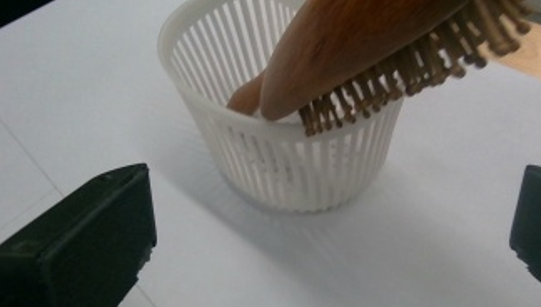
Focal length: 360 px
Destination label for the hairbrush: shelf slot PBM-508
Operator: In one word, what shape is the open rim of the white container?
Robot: Round
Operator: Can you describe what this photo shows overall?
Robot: A white plastic basket stands on a pale surface, with a brown wooden hairbrush above and partly inside it. Dark gripper fingers show at the left and right edges of the view.
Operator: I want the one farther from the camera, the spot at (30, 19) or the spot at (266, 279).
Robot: the spot at (30, 19)
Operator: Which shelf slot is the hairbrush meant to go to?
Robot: Shelf slot PBM-508
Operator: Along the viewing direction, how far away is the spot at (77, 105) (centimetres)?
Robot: 32.6 cm
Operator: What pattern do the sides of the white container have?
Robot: Narrow vertical slats with gaps
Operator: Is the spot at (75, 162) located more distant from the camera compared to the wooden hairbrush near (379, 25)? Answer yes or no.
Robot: yes
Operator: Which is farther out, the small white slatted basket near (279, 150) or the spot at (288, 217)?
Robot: the spot at (288, 217)
